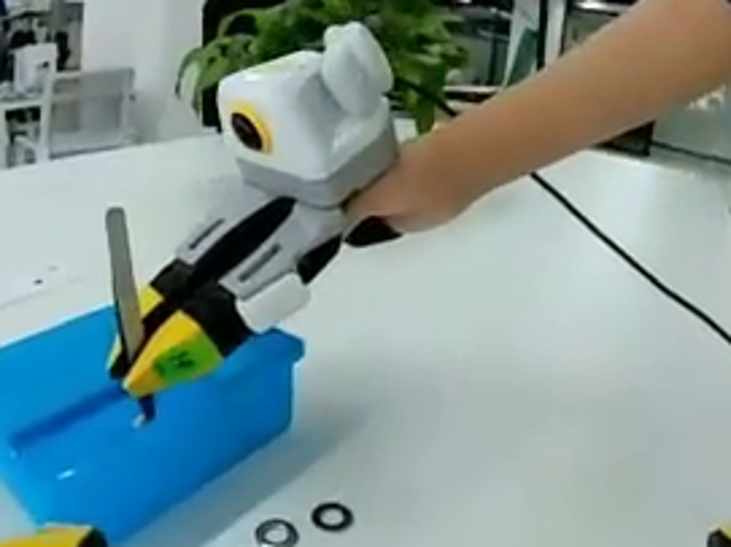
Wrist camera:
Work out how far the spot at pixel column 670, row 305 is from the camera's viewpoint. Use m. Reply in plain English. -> It's roughly 0.526 m from the lens.
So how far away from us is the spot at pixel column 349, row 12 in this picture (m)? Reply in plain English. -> About 0.730 m from the camera.
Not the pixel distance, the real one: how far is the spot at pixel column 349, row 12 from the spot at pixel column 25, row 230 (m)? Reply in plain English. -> Looks like 0.512 m.
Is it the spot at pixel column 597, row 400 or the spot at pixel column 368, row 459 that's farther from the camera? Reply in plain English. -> The spot at pixel column 597, row 400 sits farther back.
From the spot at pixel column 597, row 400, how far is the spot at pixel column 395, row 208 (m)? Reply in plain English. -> They're about 0.195 m apart.
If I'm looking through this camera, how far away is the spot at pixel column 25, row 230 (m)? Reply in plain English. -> 0.601 m.
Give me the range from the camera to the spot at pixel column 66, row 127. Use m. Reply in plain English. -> I'd say 2.329 m.
